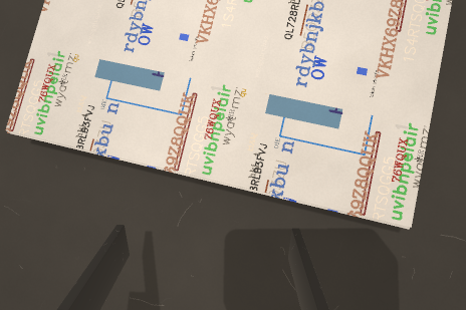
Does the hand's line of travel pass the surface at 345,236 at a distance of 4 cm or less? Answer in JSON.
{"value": false}
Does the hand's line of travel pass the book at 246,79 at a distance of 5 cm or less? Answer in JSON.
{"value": false}
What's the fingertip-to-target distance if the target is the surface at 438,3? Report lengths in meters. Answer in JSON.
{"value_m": 0.149}
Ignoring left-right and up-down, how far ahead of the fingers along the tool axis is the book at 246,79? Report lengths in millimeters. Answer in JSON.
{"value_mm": 35}
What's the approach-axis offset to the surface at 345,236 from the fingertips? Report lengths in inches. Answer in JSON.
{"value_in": 0.5}
